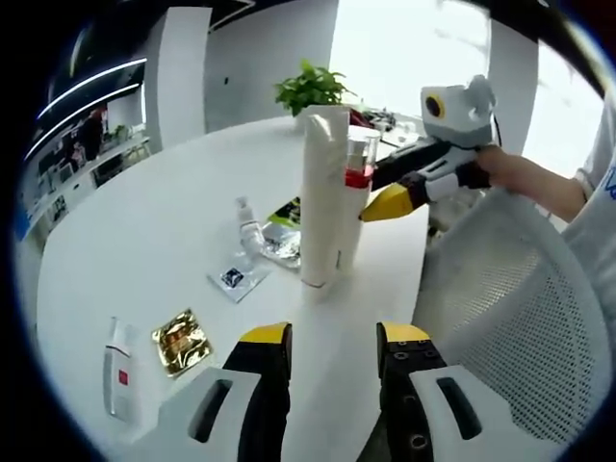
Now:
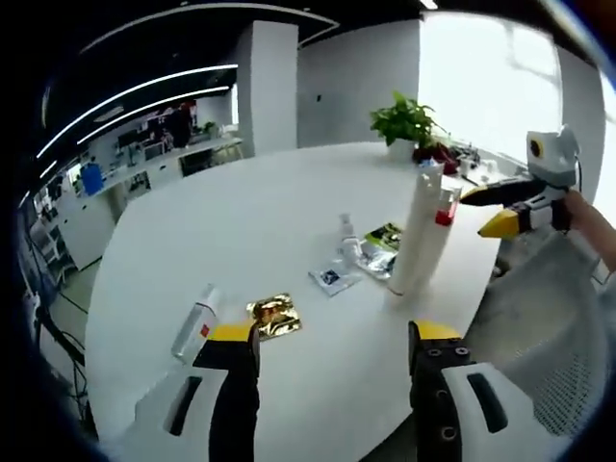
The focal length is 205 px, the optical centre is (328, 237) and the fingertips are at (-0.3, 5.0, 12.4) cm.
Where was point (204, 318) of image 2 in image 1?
[117, 363]
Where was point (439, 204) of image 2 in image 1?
[348, 161]
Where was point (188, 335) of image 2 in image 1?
[110, 387]
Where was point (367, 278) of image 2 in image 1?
[277, 269]
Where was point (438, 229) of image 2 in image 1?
[352, 193]
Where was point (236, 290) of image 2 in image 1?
[140, 318]
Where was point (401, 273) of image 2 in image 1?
[312, 261]
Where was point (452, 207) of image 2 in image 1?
[369, 164]
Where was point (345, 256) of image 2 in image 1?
[246, 247]
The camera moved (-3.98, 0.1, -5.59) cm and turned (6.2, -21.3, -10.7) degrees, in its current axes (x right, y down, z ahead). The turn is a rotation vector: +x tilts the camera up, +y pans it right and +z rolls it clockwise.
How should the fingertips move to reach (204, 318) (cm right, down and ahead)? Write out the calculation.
Same point in image 1: (117, 363)
Lens distortion: too large to triangulate
Depth by eye ≈ 20.8 cm
Right of the camera ≈ -15.5 cm
Down from the camera ≈ 10.2 cm
Offset = (right, down, depth) − fingertips = (-15.5, 10.2, 20.8) − (-0.3, 5.0, 12.4) = (-15.2, 5.2, 8.4) cm
Would closing now pinch that exact spot? no
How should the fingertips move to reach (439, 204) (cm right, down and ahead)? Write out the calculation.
Same point in image 1: (348, 161)
Lens distortion: too large to triangulate
Depth by eye ≈ 20.1 cm
Right of the camera ≈ 12.4 cm
Down from the camera ≈ -3.7 cm
Offset = (right, down, depth) − fingertips = (12.4, -3.7, 20.1) − (-0.3, 5.0, 12.4) = (12.7, -8.7, 7.7) cm
Would closing now pinch that exact spot? no
